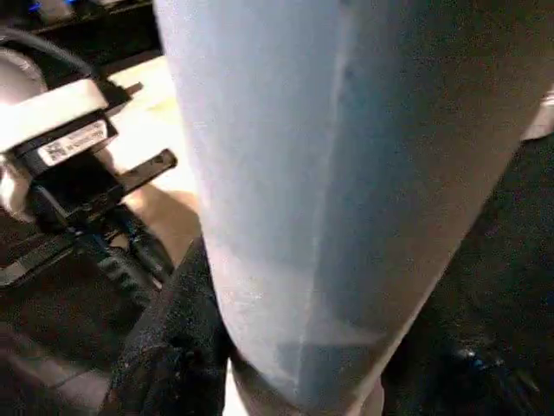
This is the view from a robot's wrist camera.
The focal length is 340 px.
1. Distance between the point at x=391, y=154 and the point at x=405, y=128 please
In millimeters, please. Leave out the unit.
3
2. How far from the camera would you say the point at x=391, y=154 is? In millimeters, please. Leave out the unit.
41
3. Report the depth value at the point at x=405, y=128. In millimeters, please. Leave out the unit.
39
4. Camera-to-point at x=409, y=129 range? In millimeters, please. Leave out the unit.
39
